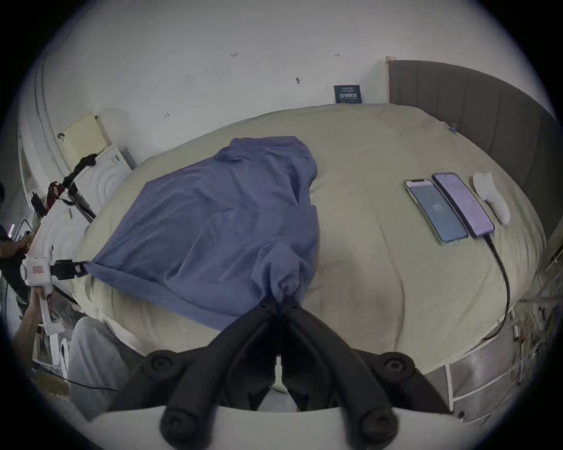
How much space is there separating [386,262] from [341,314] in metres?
0.083

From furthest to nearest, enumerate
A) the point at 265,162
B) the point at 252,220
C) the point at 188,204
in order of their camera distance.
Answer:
the point at 265,162
the point at 188,204
the point at 252,220

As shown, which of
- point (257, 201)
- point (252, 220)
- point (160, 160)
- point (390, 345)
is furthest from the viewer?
point (160, 160)

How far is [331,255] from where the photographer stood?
0.650ft

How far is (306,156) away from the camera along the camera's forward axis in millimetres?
314

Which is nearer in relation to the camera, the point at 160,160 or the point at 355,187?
the point at 355,187

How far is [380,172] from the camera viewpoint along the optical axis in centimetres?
27.6

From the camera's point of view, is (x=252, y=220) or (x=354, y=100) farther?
(x=354, y=100)

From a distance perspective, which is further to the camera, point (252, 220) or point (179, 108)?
point (179, 108)

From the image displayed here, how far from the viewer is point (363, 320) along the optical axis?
0.458 feet

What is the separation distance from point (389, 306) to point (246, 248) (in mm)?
178

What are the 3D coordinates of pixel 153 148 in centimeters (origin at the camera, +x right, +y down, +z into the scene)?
(-111.7, -67.1, 107.3)

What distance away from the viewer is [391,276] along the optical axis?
160mm

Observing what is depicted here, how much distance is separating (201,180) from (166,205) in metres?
0.091

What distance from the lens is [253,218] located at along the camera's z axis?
23.0 cm

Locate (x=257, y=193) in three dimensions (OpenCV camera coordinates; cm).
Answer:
(-3.9, -5.1, 26.3)

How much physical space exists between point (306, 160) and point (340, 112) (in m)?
0.525

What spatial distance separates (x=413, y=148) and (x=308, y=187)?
1.024 feet

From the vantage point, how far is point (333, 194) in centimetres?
26.5

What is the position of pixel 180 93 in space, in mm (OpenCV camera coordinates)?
(-710, -923, 776)

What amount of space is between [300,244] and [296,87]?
3.524 feet

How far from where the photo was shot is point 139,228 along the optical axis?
0.259 meters

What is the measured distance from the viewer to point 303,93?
0.832 meters
